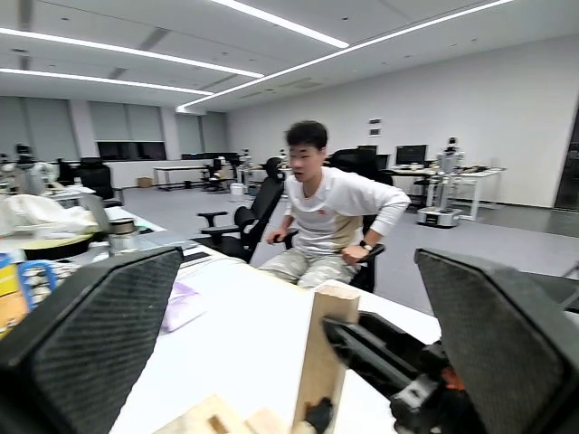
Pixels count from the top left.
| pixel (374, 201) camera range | 124 cm |
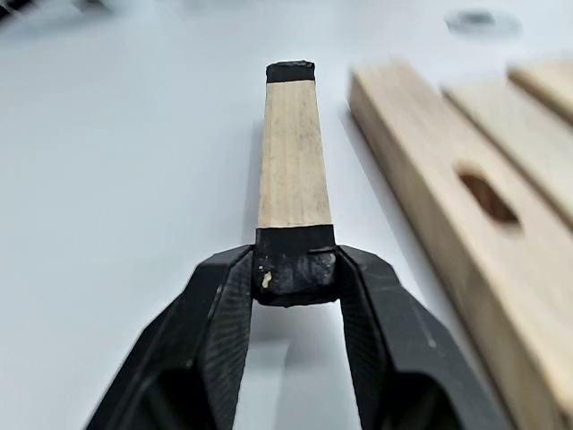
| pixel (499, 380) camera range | 8 cm |
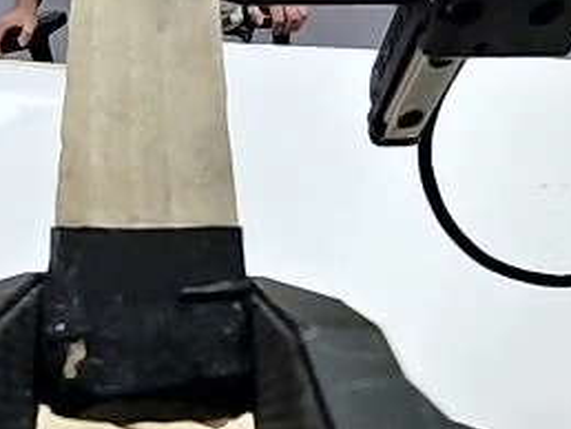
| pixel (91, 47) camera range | 12 cm |
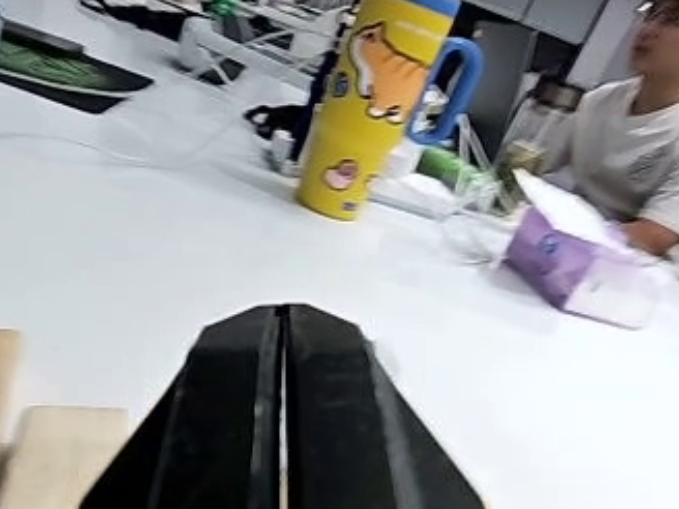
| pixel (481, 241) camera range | 73 cm |
